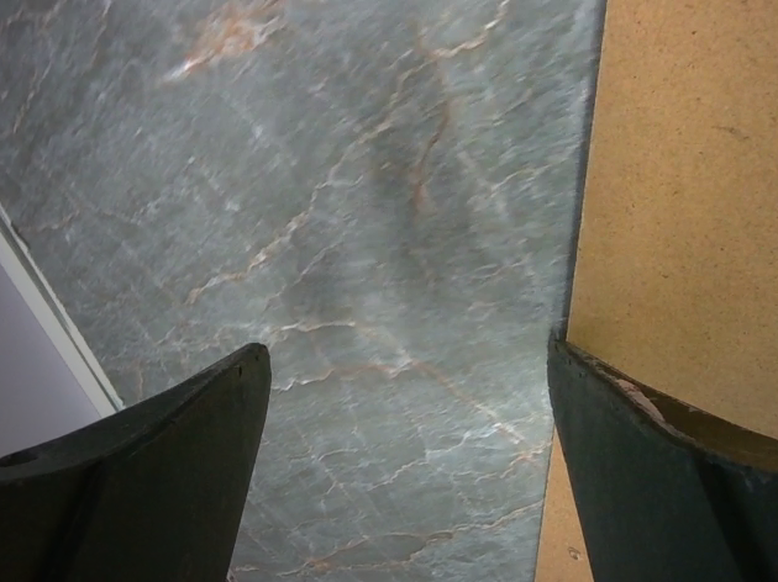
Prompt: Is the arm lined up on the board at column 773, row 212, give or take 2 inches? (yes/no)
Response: no

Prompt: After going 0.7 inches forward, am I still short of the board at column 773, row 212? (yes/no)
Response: no

